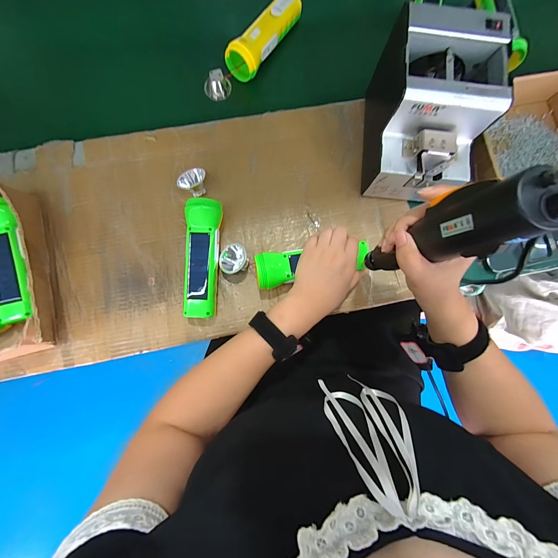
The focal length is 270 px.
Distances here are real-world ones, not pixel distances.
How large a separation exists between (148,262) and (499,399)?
48.1 cm

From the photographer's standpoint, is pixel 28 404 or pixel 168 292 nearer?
pixel 168 292

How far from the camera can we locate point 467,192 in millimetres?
187

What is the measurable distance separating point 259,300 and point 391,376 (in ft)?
0.853

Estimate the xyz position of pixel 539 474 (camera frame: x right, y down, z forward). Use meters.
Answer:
(0.266, 0.199, 0.278)

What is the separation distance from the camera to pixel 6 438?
1.096 meters

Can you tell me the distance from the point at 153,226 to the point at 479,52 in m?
0.485

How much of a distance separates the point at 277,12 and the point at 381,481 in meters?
0.621

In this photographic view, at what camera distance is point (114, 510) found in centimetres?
20.7

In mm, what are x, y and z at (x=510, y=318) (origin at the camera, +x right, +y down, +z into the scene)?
(879, 147, 1031)

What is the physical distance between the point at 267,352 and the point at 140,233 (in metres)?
0.265

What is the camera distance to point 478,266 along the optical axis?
1.388 ft

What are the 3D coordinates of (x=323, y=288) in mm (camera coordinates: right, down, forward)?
(56, 12, 347)

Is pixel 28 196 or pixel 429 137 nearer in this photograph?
pixel 429 137

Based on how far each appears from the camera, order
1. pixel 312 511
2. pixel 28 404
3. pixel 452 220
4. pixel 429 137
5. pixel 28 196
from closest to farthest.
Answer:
pixel 312 511 → pixel 452 220 → pixel 429 137 → pixel 28 196 → pixel 28 404

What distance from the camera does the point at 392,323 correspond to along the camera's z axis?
0.489 metres

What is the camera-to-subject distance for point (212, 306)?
386 mm

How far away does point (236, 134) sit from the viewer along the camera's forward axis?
434 millimetres

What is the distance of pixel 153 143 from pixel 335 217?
308 millimetres

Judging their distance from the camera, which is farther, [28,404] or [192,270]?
[28,404]

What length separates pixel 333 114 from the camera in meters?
0.450

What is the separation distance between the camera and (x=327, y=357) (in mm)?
519

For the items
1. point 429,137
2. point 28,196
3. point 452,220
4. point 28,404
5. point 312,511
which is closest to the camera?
point 312,511
